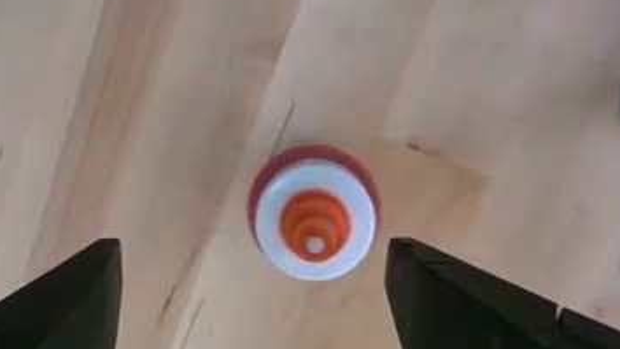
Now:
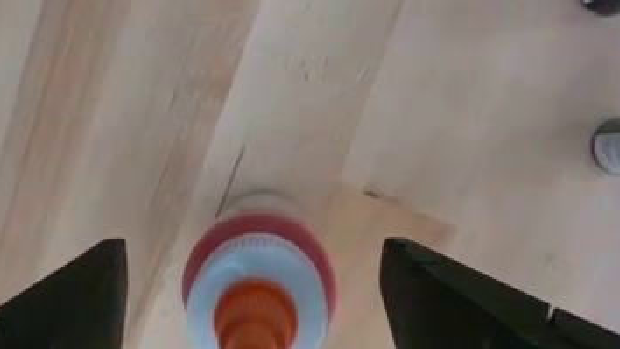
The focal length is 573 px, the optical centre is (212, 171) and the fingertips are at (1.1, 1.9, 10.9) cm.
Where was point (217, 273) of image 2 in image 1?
[278, 192]
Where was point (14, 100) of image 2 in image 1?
[87, 61]
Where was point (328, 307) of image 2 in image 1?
[376, 222]
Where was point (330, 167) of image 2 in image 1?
[374, 121]
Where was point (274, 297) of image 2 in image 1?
[331, 202]
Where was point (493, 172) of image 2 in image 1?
[528, 127]
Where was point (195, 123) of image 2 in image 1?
[250, 81]
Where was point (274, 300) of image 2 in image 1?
[332, 204]
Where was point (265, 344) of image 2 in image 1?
[327, 229]
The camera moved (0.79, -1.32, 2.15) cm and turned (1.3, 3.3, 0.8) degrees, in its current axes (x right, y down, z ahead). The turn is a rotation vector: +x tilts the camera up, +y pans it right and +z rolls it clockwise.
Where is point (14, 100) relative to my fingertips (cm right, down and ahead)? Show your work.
Match in image 1: (87, 61)
Lens distortion: small
Corrected for the turn = (87, 61) rotated by (-1.3, -3.3, -0.8) degrees = (51, 75)
Parallax in x = 51 - 14 = 37 px
Pixels from centre = 51 - 212 = -161 px
Depth = (focal length * move right - pixels from centre * move ahead) / parallax = (573 * 0.79 - (-161) * 2.15) / 37 = (452.67 - (-346.15)) / 37 = 798.82 / 37 = 21.6 cm
Right of the camera = (x - centre x) * depth / focal length = (14 - 212) * 21.6 / 573 = -7.5 cm
Down from the camera = (y - centre y) * depth / focal length = (100 - 171) * 21.6 / 573 = -2.7 cm
From the fingertips = (right, down, depth) - fingertips = (-7.5, -2.7, 21.6) - (1.1, 1.9, 10.9) = (-8.6, -4.6, 10.7) cm
Between the fingers? no
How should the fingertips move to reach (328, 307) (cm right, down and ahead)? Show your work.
Match in image 1: (376, 222)
Lens distortion: small
Corrected for the turn = (376, 222) rotated by (-1.3, -3.3, -0.8) degrees = (342, 232)
Parallax in y = 232 - 307 = -75 px
Pixels from centre = 232 - 171 = 61 px
Depth = (focal length * move down - pixels from centre * move ahead) / parallax = (573 * (-1.32) - 61 * 2.15) / (-75) = (-756.36 - 131.15) / (-75) = -887.51 / (-75) = 11.8 cm
Right of the camera = (x - centre x) * depth / focal length = (328 - 212) * 11.8 / 573 = 2.4 cm
Down from the camera = (y - centre y) * depth / focal length = (307 - 171) * 11.8 / 573 = 2.8 cm
From the fingertips = (right, down, depth) - fingertips = (2.4, 2.8, 11.8) - (1.1, 1.9, 10.9) = (1.3, 0.9, 0.9) cm
Between the fingers? maybe
